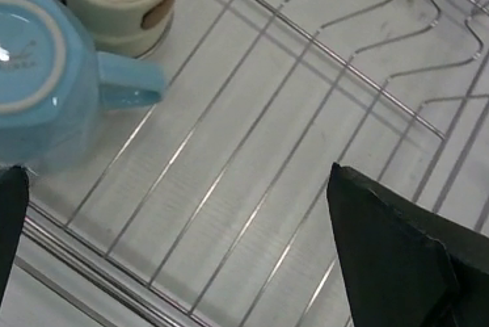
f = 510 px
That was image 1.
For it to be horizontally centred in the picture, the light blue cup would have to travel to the right.
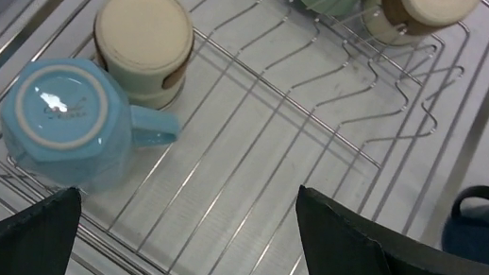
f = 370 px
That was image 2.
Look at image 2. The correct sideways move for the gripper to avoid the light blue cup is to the right.
